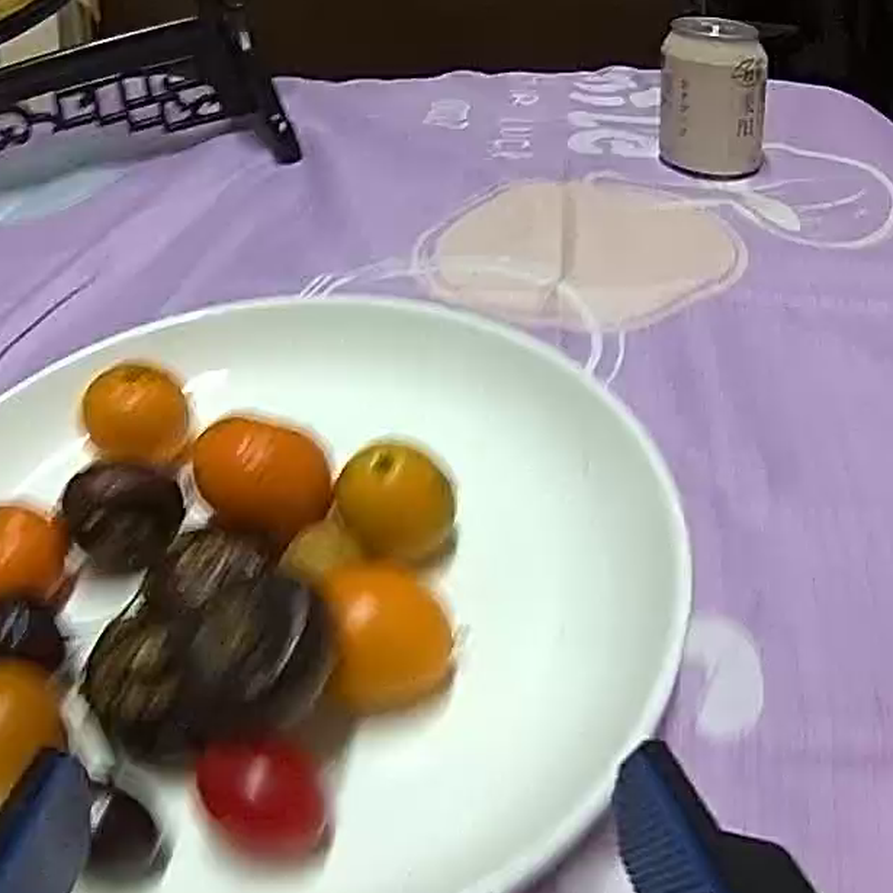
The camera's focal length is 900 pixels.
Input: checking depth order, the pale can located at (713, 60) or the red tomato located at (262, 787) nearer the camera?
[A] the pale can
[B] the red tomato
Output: [B] the red tomato
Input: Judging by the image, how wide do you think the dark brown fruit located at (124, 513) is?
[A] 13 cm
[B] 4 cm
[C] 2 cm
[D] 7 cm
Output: [B] 4 cm
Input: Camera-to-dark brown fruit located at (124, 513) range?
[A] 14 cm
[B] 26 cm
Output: [B] 26 cm
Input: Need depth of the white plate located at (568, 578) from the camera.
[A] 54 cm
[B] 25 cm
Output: [B] 25 cm
